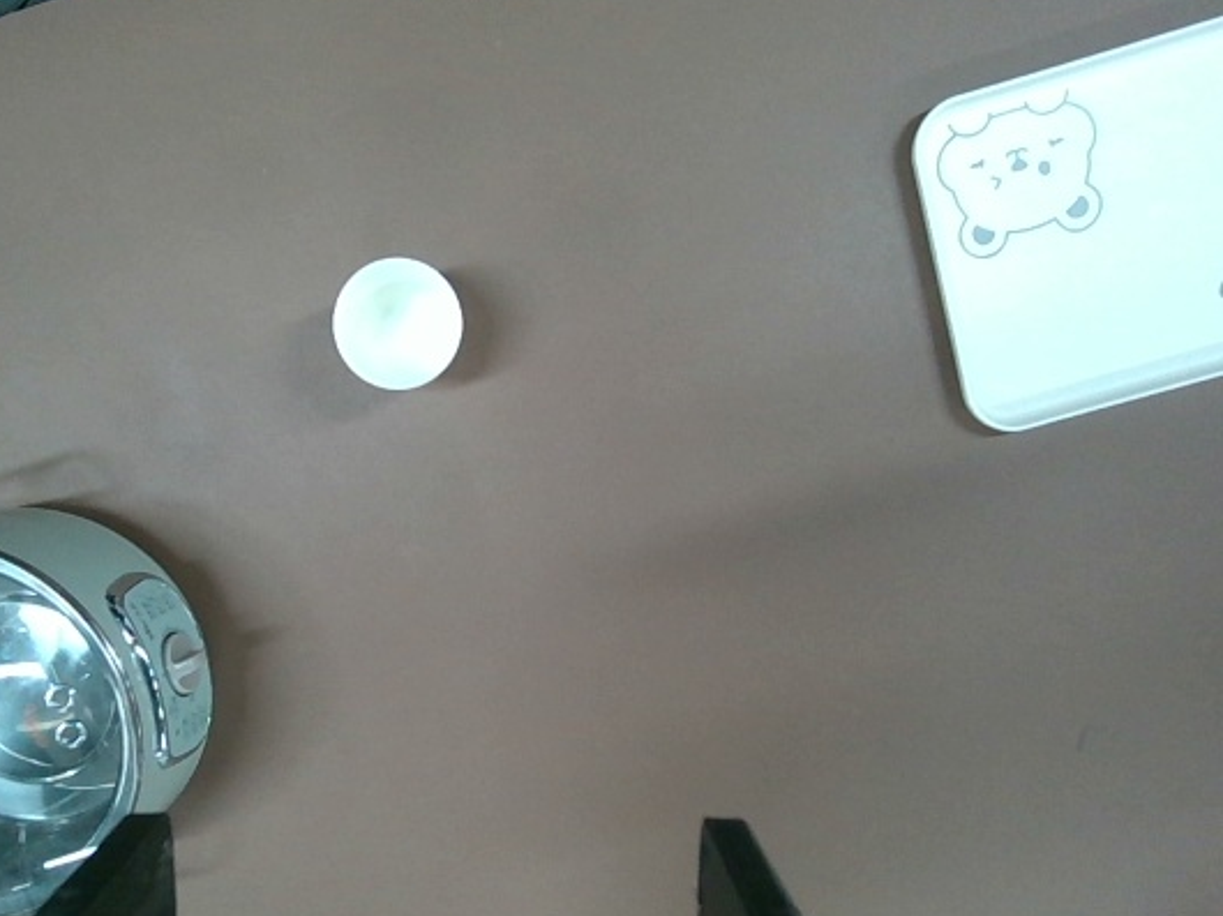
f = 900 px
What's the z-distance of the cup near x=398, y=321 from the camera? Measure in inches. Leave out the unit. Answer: 22.4
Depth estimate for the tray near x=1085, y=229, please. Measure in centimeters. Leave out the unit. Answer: 58.5
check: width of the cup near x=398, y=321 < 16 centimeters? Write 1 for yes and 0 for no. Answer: 1
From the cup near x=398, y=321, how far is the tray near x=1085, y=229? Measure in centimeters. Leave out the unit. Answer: 45.7
